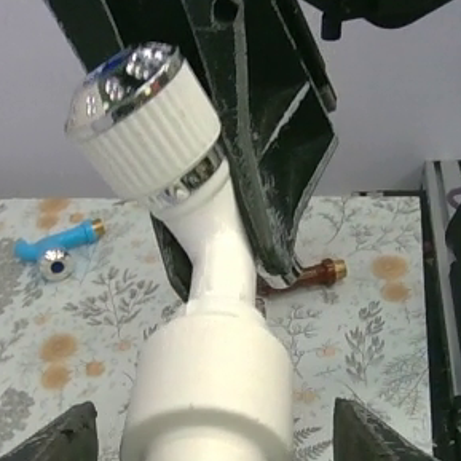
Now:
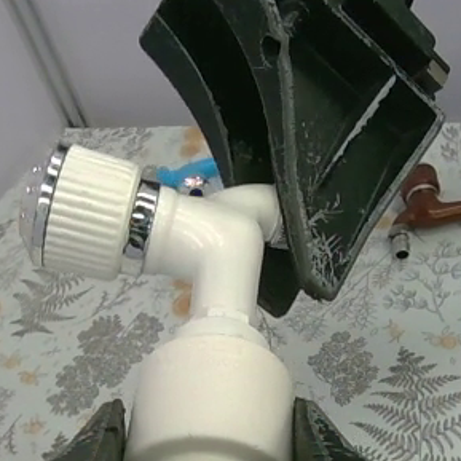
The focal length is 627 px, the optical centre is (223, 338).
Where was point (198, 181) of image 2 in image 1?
[58, 254]
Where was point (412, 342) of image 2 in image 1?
hidden
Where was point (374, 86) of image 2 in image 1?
moved
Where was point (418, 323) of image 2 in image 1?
hidden
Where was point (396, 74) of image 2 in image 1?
moved
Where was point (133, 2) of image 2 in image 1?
out of view
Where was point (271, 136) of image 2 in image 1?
moved
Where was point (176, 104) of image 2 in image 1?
[28, 176]
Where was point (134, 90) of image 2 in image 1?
out of view
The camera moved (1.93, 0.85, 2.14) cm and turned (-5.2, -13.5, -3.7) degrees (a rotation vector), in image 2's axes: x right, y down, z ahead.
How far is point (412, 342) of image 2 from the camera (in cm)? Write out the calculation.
Match in image 1: hidden, so can't triangulate
Depth by eye ≈ 51.3 cm
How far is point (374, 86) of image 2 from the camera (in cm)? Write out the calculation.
Match in image 1: it moved, so can't triangulate
Depth by eye ≈ 21.3 cm
